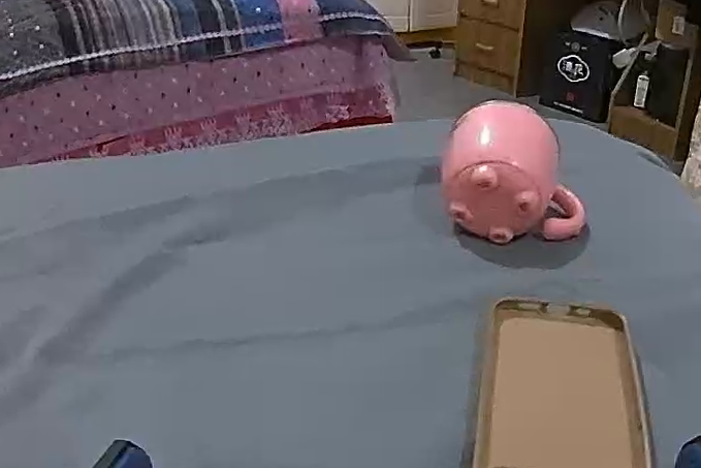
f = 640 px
**Question:** Which half, top or bottom, does the tan phone case at (562, 401) occupy after the frame is given a three-quarter turn anticlockwise?
**Answer:** bottom

**Question:** Should a person facing the camera turn left to look at the tan phone case at (562, 401)?
**Answer:** yes

